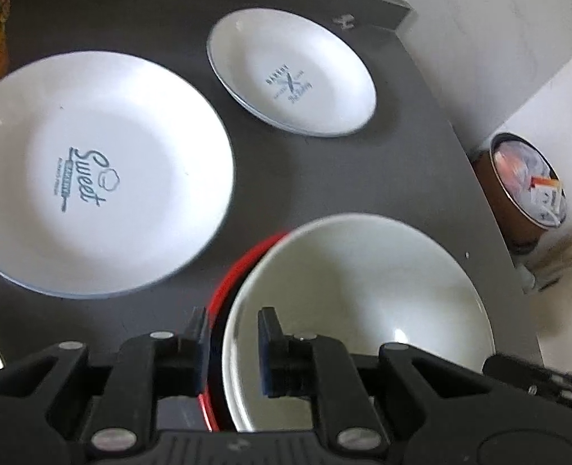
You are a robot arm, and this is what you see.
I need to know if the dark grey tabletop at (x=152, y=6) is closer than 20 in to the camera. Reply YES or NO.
YES
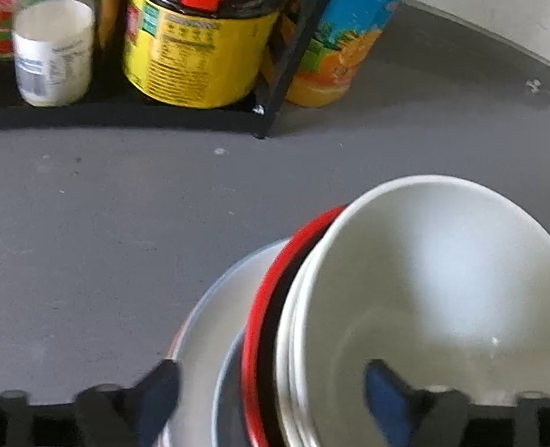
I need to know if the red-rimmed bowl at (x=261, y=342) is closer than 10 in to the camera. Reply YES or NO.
YES
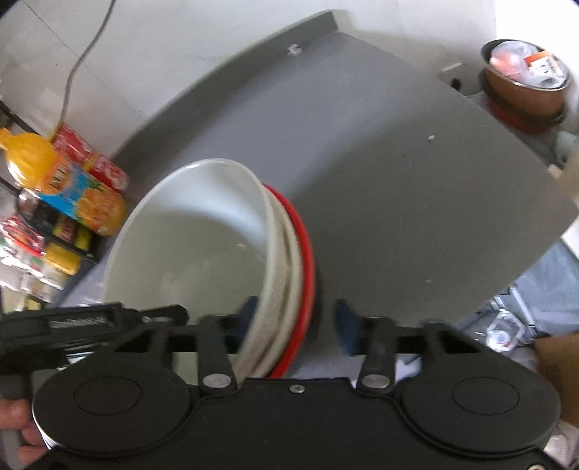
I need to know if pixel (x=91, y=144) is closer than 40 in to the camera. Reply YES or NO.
YES
